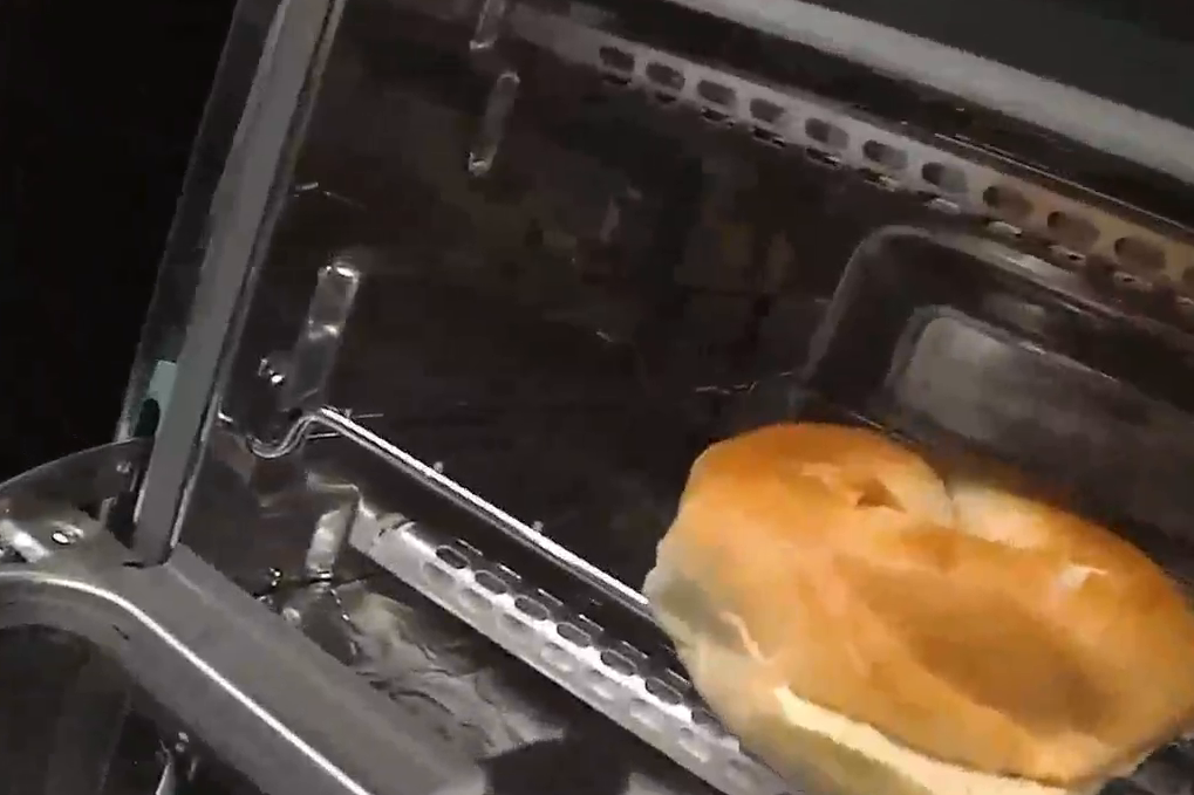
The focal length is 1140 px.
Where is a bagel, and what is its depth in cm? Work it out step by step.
Position in the image: (950, 657)
Edges: (661, 544), (1152, 751)
Span in the image = √((1152 - 661)² + (751 - 544)²) = 533 px
True span ≈ 7.9 cm
Distance = focal length × true span / span in the image = 1140 × 7.9 / 533 = 16.9 cm
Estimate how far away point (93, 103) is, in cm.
25.0
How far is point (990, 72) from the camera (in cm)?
16.4
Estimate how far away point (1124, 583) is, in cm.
16.9
